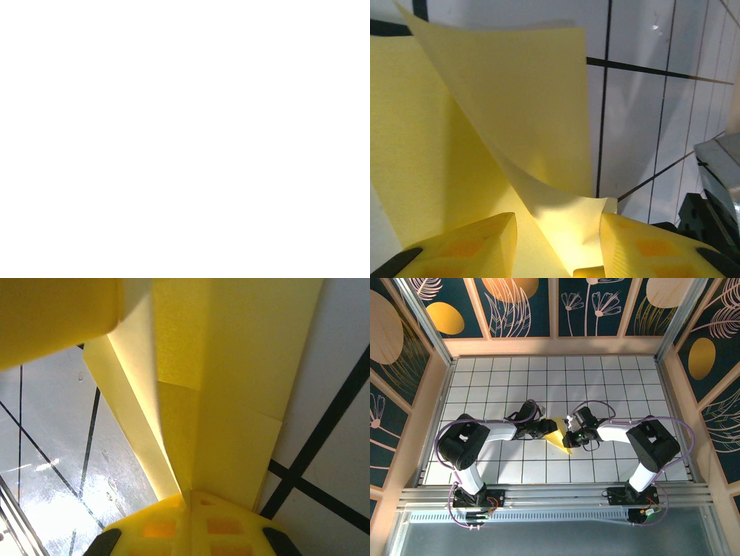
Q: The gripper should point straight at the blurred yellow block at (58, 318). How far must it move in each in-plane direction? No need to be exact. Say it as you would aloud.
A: Left by three centimetres, up by seven centimetres.
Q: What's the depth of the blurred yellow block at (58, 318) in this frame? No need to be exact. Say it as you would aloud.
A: Four centimetres.
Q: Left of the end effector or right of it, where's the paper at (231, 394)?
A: Right.
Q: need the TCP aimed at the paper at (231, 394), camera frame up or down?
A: Up.
